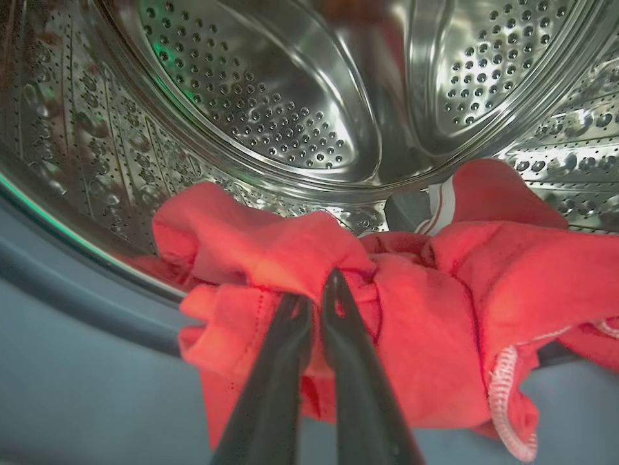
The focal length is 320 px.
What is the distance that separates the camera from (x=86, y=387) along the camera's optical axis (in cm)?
11.6

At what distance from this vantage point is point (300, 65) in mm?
340

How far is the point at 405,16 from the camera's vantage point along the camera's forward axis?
30.1 centimetres

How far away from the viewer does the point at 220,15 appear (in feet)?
1.015

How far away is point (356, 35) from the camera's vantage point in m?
0.314

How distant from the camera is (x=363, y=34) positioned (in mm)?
312

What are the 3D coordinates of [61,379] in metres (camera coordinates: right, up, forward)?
(-0.094, -0.056, 0.116)

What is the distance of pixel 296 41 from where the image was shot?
328 millimetres

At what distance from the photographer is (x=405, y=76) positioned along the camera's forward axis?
13.13 inches

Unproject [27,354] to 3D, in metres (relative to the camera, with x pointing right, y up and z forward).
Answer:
(-0.107, -0.046, 0.116)

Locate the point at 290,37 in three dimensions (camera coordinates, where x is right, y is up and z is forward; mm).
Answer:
(-19, 196, 326)

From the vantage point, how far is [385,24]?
1.001 feet
